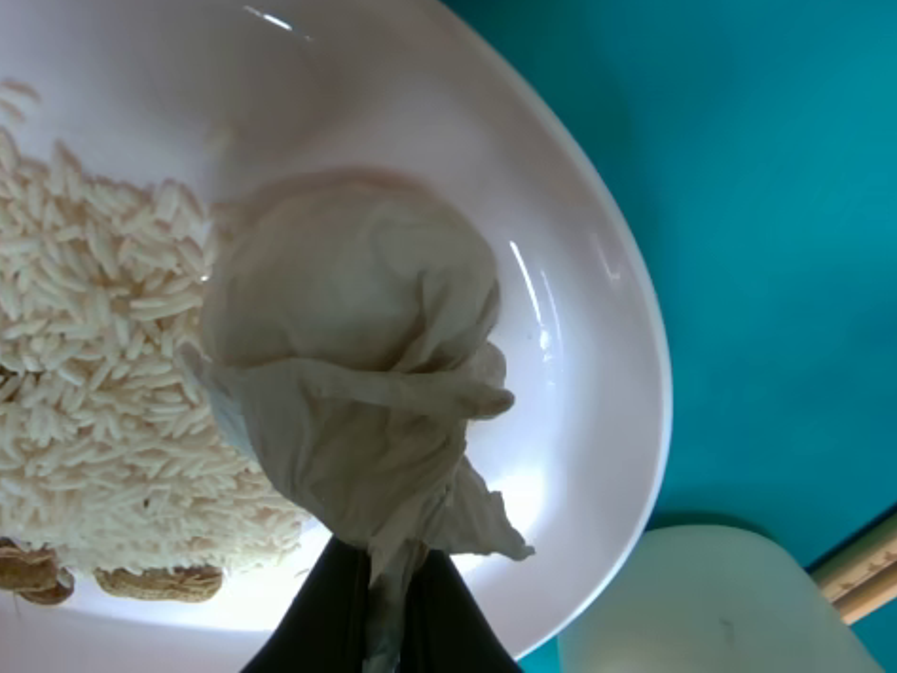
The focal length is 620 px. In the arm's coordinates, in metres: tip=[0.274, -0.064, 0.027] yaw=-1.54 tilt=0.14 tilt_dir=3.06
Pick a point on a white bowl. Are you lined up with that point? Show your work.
White bowl: pixel (219, 88)
Spot straight below the gripper: (385, 422)
Error right in the picture: about -0.023 m
Error up in the picture: about 0.062 m
Picture right, in the arm's axes = (cos(yaw), sin(yaw)) = (cos(-1.54), sin(-1.54)) = (0.031, -1.000)
Picture up, in the arm's axes = (-sin(yaw), cos(yaw)) = (1.000, 0.031)
Move = error right * picture right + error up * picture up = -0.023 * (0.031, -1.000) + 0.062 * (1.000, 0.031) = (0.061, 0.025) m
Goal = tip + move = (0.274, -0.064) + (0.061, 0.025) = (0.335, -0.039) m
Length of the move = sqrt(0.061^2 + 0.025^2) = 0.066 m
Lined up (within 0.02 m)? 0.066 >= 0.02, so no
